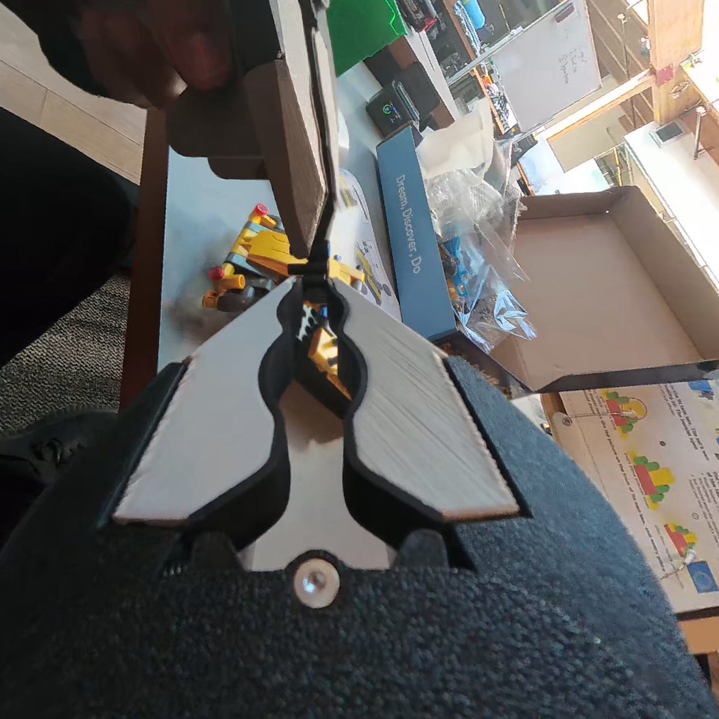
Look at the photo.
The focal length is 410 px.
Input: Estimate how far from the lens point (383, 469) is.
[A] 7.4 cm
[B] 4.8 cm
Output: [A]
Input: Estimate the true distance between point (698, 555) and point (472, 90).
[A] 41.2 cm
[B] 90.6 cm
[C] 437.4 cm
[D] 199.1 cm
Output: [C]
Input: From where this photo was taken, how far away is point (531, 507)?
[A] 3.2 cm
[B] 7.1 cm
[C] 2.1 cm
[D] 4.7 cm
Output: [B]
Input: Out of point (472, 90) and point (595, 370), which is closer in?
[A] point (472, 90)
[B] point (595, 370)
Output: [B]
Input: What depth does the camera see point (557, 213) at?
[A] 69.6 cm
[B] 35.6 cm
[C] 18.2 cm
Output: [A]
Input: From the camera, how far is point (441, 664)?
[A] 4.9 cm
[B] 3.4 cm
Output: [A]
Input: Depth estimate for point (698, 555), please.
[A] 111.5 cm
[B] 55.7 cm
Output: [B]
